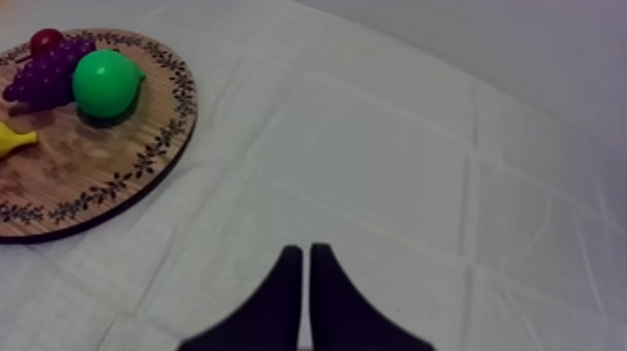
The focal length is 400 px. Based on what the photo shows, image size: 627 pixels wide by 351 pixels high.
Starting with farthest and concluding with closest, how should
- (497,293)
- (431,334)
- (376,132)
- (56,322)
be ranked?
(376,132) → (497,293) → (431,334) → (56,322)

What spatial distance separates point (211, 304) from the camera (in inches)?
10.29

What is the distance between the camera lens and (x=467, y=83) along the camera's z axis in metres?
0.557

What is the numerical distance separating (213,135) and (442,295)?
0.254m

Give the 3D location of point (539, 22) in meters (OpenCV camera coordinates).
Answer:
(0.360, -0.247, 0.523)

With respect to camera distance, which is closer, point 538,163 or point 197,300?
point 197,300

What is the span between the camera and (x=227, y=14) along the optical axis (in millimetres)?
529

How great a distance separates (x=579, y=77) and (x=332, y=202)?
51.4 centimetres

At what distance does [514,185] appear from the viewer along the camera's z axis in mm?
428

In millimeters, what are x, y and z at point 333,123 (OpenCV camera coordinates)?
(21, -55, 420)

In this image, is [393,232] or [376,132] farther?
[376,132]

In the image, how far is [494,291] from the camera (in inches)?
12.59

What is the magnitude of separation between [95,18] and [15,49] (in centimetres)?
12.5

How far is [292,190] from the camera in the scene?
0.347m

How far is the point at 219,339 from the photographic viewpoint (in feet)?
0.201

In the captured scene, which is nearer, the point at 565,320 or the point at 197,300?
the point at 197,300

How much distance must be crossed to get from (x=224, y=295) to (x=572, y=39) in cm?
63.0

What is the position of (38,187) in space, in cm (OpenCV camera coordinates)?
(-23.8, 0.9, 28.2)

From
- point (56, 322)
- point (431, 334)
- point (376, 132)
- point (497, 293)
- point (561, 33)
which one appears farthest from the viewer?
point (561, 33)

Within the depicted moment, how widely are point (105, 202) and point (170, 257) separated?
0.073 m

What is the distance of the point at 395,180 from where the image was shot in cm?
38.3

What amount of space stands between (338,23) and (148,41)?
0.943 ft

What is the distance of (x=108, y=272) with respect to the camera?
257 millimetres
